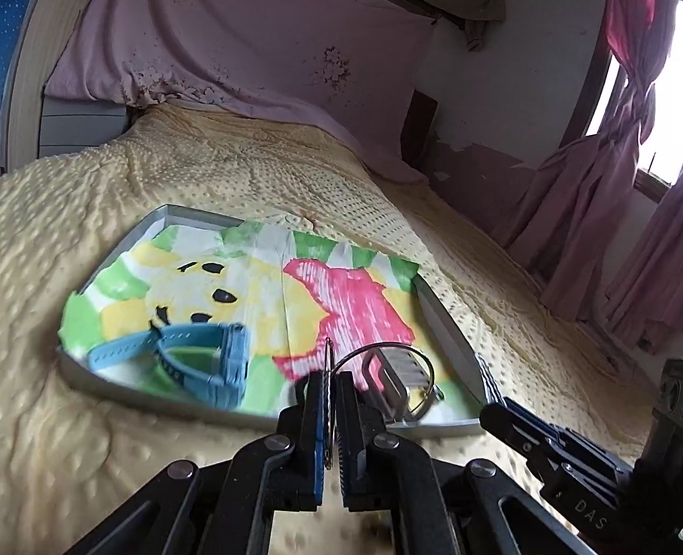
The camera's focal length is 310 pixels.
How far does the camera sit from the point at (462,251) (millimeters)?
954 millimeters
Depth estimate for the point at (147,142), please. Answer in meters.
0.609 meters
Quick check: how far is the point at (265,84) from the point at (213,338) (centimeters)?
135.9 centimeters
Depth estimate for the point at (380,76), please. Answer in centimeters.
140.9 centimeters
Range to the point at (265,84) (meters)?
1.180 meters
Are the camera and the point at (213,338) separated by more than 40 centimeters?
No
